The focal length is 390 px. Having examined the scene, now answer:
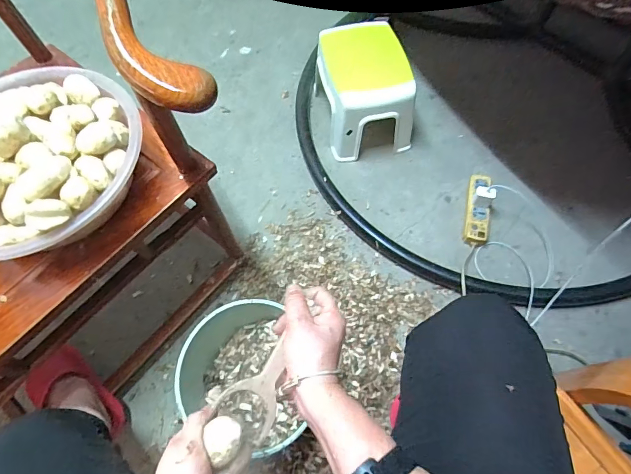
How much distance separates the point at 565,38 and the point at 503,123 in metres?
0.357

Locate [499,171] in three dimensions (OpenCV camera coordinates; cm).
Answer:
(49.7, -17.6, 106.0)

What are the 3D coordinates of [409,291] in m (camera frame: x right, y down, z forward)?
(0.220, 0.128, 0.918)

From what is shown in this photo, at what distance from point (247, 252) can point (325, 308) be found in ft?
1.911

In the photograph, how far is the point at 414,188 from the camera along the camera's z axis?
3.480ft

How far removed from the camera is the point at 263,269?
3.101ft

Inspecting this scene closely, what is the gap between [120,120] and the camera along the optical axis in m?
0.555

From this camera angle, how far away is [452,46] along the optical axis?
4.307 feet

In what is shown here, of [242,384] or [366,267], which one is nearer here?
[242,384]

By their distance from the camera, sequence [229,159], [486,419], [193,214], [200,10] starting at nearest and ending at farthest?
[486,419], [193,214], [229,159], [200,10]

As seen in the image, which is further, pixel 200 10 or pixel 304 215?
pixel 200 10

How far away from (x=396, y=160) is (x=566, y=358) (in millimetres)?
625

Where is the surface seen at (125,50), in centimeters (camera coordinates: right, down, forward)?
(-19.3, -18.9, 39.9)

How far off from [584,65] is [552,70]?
0.426 feet

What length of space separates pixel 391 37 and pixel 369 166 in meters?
0.334

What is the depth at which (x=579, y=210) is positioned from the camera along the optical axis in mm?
1026

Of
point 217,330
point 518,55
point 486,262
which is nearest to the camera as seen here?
point 217,330

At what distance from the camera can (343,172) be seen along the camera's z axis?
1071 mm

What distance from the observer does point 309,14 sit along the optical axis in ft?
4.532

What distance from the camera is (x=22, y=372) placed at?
0.573 m

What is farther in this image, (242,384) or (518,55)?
(518,55)

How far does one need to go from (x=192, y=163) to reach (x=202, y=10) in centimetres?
113.1

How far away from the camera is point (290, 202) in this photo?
1033 mm
